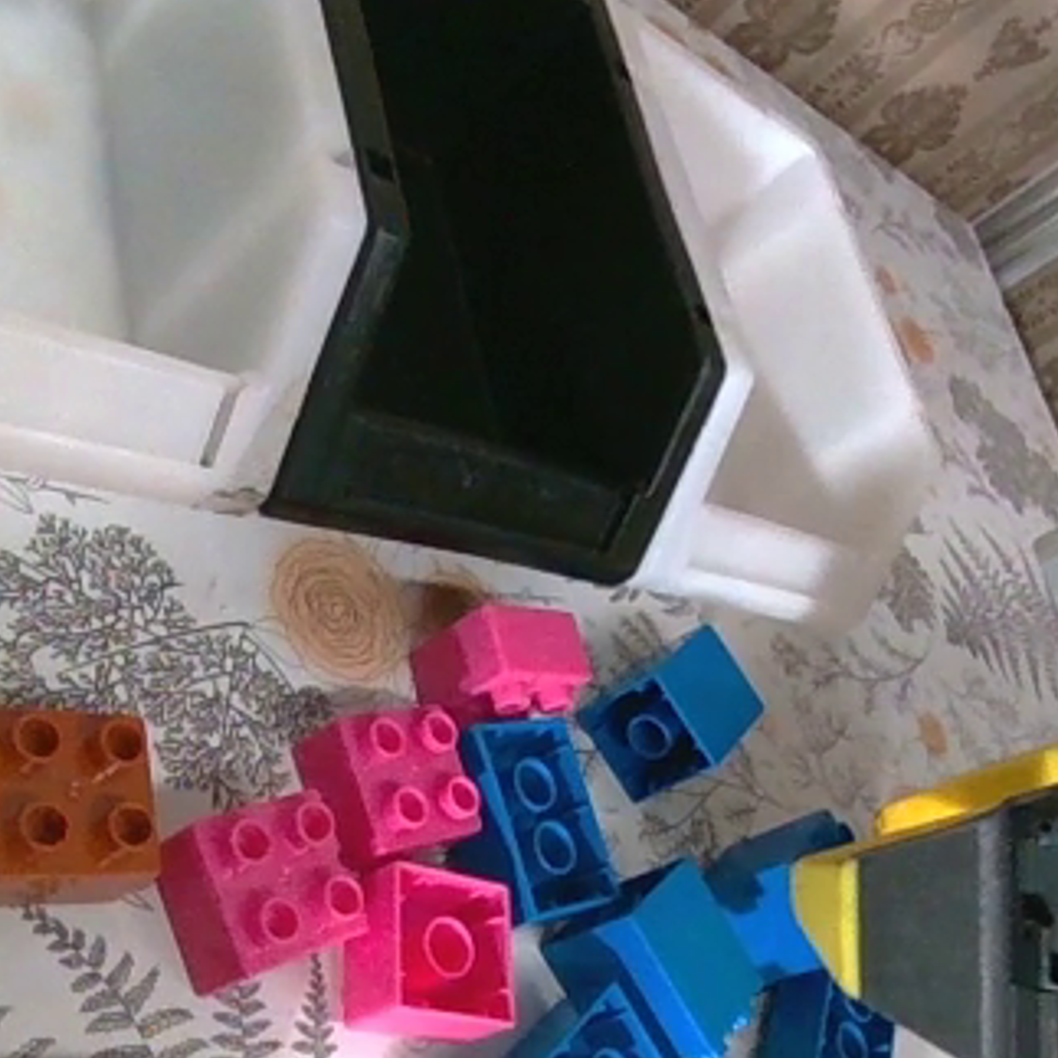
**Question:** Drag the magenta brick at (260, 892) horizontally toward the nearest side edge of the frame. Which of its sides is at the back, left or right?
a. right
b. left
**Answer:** a.

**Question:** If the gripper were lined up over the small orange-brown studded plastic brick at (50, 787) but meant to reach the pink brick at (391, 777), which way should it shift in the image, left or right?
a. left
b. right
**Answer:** b.

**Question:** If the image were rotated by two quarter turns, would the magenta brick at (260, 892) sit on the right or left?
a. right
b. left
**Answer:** a.

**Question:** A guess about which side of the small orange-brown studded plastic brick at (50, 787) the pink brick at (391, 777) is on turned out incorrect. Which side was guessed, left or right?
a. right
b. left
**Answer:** b.

